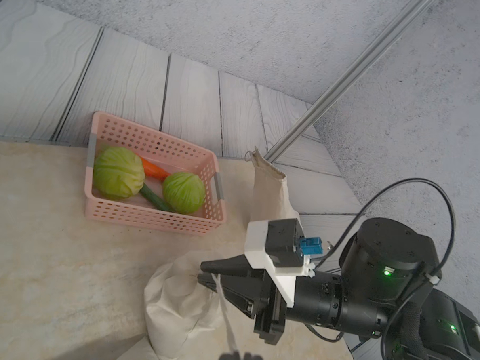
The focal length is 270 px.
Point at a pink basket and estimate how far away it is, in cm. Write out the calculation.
Pixel: (165, 150)
Endpoints: (149, 228), (164, 133)
Apparent size = √((164 − 149)² + (228 − 133)²) = 96 px
Actual size ≈ 21.5 cm
Distance from the camera = focal length × actual size / apparent size = 270 × 21.5 / 96 = 60.5 cm
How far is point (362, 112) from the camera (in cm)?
81.8
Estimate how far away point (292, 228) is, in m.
0.228
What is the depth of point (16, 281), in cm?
41.0
